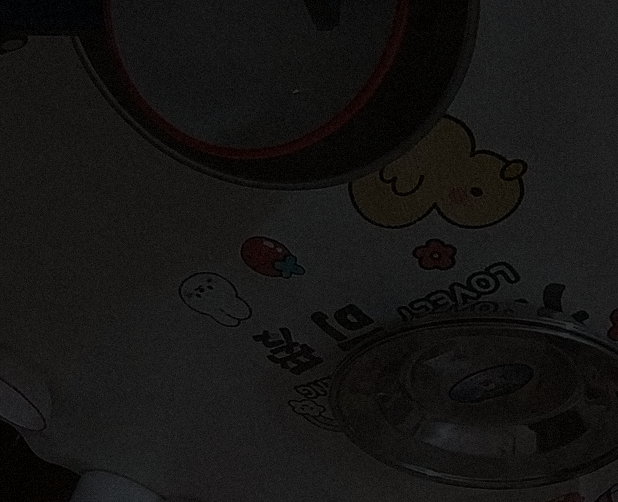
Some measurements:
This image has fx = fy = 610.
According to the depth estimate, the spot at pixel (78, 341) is sixteen inches from the camera.
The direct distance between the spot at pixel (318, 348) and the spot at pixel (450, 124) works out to six inches.
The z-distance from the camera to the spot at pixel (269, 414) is sixteen inches.
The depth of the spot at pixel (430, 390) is twelve inches.
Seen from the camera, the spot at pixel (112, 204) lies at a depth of twelve inches.
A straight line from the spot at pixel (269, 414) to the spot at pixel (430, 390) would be five inches long.
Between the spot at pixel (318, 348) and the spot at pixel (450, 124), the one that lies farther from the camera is the spot at pixel (318, 348).
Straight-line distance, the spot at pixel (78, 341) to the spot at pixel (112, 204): six inches.
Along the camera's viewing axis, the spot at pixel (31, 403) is seventeen inches out.
